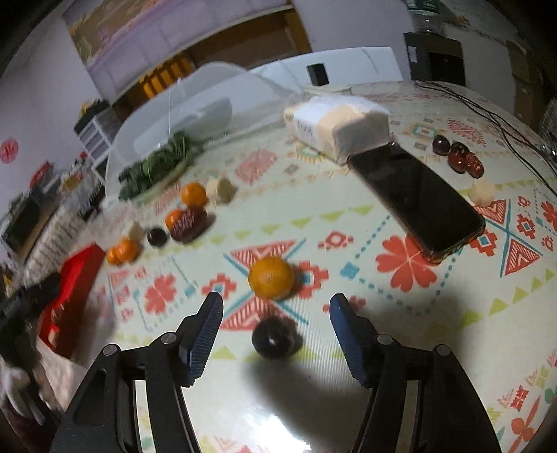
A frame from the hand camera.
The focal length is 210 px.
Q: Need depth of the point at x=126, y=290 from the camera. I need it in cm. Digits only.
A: 23.6
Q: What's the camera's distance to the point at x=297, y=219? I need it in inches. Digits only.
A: 8.2
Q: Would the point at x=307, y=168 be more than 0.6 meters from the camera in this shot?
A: No
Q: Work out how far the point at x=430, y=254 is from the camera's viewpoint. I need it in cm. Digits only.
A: 12.6
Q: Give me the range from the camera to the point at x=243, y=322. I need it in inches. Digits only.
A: 6.2
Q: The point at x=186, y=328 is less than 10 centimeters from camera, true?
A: Yes
